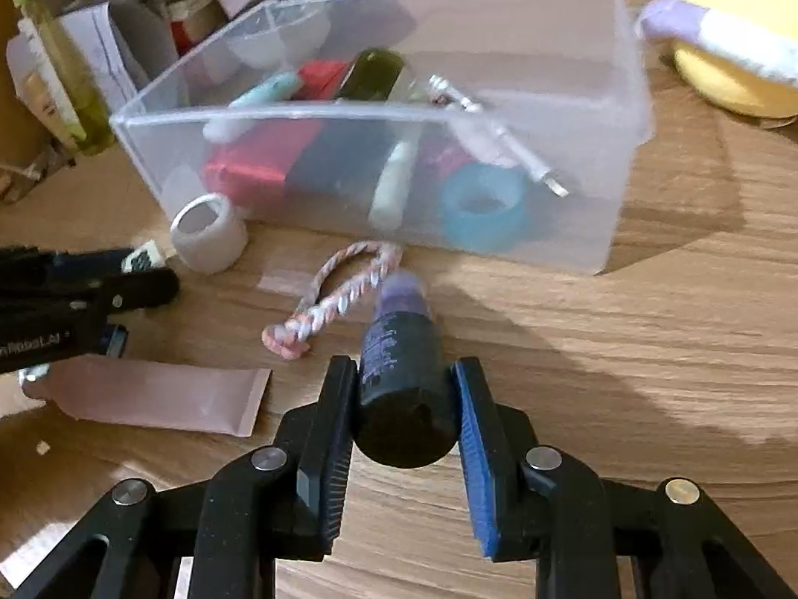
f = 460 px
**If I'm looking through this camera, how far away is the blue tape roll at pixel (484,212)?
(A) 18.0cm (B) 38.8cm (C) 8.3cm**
(A)

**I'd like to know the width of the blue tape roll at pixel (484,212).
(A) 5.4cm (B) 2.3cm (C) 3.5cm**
(C)

